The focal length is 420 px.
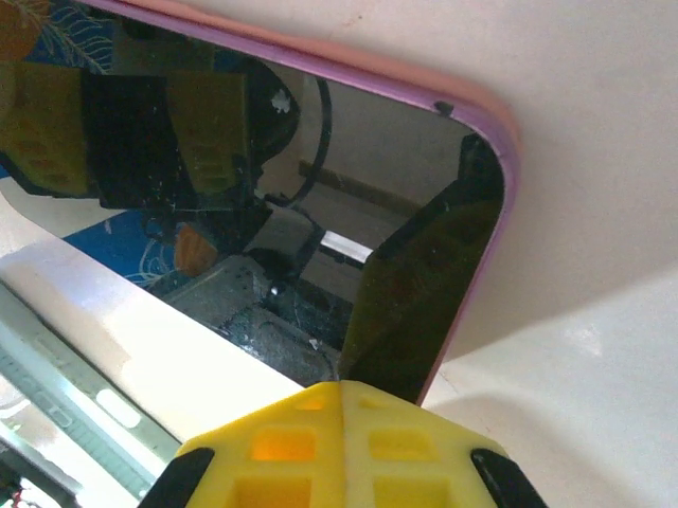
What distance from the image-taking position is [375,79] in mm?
75

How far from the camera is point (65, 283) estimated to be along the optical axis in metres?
0.170

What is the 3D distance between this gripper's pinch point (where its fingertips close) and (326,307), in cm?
2.2

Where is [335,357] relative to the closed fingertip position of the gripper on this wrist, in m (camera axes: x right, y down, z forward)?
(-0.002, -0.008, 0.009)

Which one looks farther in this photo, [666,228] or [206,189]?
[206,189]

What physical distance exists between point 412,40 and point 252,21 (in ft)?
0.110

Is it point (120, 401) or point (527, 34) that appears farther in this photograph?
point (120, 401)

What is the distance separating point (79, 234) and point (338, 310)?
10.1 cm

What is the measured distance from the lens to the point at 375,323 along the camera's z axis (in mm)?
93

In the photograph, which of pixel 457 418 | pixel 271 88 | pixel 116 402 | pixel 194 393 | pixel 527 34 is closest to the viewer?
pixel 527 34

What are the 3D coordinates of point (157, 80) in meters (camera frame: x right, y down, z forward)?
(-0.042, -0.040, 0.097)

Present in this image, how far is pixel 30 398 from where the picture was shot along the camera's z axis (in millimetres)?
230

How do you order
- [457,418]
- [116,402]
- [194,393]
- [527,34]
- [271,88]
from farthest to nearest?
[116,402] → [194,393] → [457,418] → [271,88] → [527,34]

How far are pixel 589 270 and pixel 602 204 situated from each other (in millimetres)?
13

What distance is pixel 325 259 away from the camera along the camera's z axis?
0.094 m

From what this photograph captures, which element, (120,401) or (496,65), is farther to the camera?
(120,401)

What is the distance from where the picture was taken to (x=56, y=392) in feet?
0.691

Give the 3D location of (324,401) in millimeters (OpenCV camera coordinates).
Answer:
(-2, 29, 81)

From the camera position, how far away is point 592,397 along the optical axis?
0.085 metres

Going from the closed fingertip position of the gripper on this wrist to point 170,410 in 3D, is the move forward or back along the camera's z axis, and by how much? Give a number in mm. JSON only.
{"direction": "forward", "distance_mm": 85}

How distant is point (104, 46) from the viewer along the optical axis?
0.098 metres

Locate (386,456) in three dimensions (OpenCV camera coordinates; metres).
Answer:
(0.009, 0.035, 0.072)

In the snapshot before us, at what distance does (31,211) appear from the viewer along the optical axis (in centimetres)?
15.3

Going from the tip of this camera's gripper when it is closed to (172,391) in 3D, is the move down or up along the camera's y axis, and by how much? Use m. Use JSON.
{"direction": "down", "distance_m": 0.022}

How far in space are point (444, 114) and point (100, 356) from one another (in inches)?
7.24

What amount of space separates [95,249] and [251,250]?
0.235ft

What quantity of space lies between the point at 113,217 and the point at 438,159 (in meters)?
0.100
